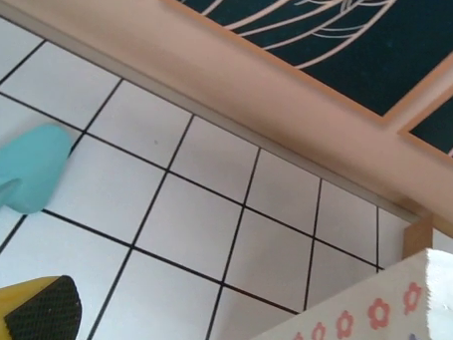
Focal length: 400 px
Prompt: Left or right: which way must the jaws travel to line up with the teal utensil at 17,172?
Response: left

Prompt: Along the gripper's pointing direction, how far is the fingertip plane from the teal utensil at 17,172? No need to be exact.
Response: about 0.25 m

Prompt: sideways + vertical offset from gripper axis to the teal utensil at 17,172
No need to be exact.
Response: left 0.23 m, down 0.11 m

